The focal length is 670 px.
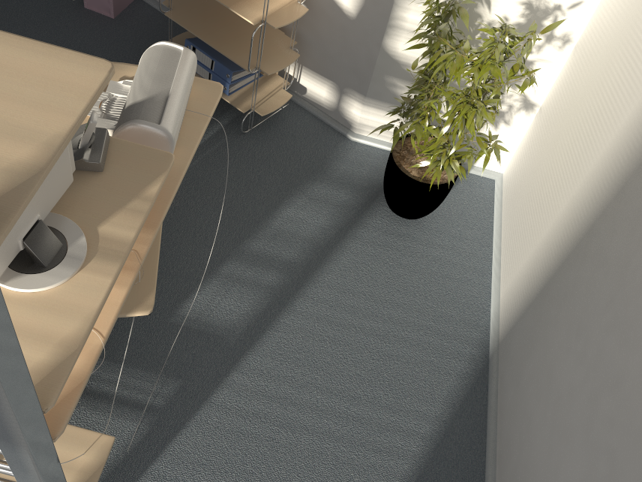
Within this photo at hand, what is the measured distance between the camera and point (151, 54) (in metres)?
2.24

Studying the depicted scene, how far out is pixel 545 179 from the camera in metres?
2.77

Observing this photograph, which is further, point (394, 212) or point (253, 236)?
point (394, 212)

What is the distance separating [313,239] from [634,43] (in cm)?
149

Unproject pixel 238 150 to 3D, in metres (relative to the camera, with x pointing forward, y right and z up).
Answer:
(3.27, -0.40, 0.44)

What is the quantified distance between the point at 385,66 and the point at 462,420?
1.63 metres

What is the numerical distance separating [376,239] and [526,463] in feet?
4.00

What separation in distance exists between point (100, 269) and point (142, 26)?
2464mm

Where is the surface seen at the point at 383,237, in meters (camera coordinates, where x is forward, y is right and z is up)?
(3.09, 0.29, 0.02)

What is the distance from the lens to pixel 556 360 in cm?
218

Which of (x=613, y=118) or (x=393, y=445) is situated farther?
(x=393, y=445)

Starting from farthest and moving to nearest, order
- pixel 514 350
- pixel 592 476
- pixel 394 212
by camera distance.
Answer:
pixel 394 212
pixel 514 350
pixel 592 476

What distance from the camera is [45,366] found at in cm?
148

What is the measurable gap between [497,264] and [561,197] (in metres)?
0.62

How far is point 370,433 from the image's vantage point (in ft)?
8.13

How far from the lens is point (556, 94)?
293cm

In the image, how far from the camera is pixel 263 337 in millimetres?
2649

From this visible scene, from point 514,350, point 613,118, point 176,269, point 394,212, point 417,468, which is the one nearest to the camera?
point 613,118

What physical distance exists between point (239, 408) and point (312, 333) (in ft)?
1.44

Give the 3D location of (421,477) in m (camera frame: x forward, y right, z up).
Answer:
(2.41, 0.36, -0.86)

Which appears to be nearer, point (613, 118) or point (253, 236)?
point (613, 118)

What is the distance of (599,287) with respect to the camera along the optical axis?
201 cm

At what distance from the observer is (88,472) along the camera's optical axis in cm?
208
